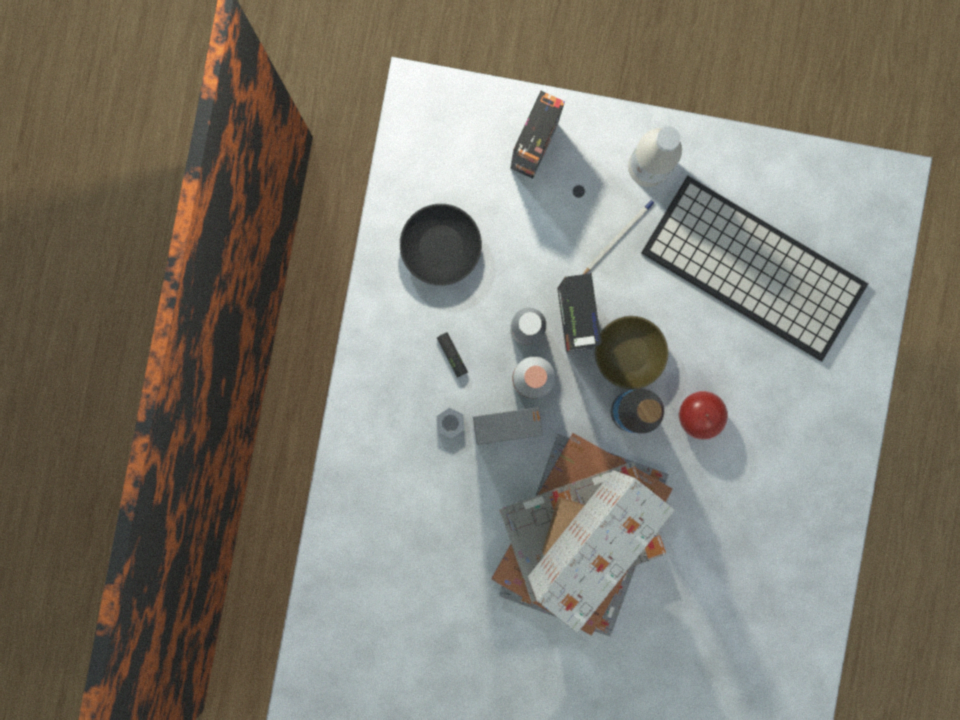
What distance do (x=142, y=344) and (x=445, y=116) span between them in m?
1.16

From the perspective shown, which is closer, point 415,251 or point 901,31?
point 415,251

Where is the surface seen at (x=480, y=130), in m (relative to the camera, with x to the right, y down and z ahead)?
(0.001, -0.329, 2.283)

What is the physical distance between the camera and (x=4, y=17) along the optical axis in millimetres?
3220

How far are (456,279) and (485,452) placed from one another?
25.0cm

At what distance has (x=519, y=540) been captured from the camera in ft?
7.28

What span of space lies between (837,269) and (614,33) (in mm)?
1126

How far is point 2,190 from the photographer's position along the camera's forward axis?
3.21m

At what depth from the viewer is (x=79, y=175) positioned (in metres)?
3.21

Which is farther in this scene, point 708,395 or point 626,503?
point 708,395

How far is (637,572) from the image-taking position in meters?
2.26

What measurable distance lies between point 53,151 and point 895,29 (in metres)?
1.72

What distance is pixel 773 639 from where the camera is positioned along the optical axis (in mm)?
2260

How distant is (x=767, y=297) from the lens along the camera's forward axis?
226.0cm

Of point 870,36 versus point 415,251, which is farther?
point 870,36

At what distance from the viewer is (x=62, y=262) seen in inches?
126.12

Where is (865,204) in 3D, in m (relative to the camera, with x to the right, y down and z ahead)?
(0.553, -0.223, 2.283)
